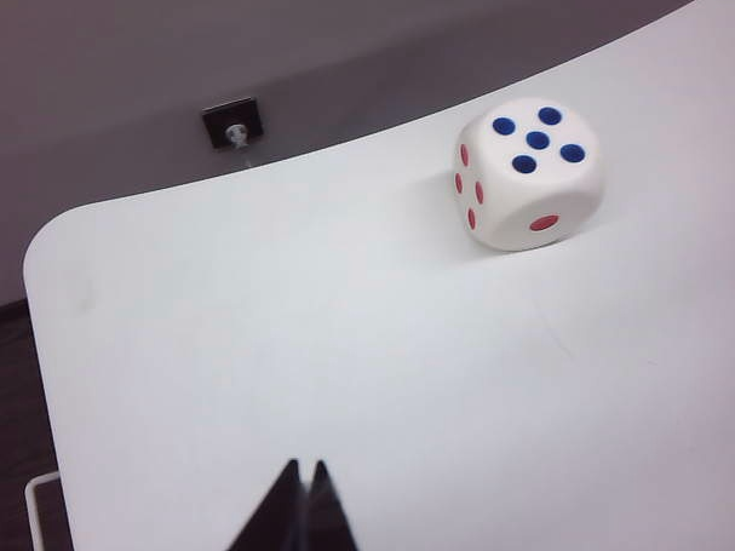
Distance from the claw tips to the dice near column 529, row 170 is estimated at 31 cm.
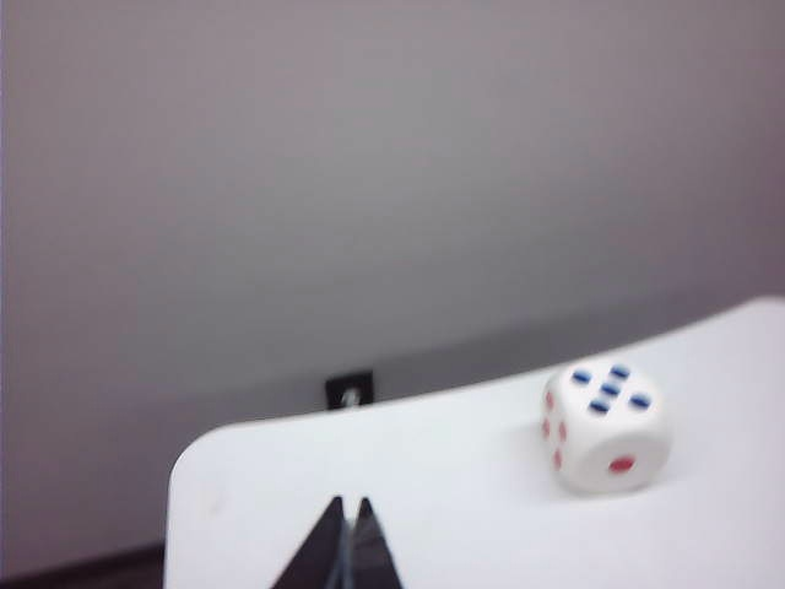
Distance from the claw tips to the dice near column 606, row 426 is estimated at 38 cm.
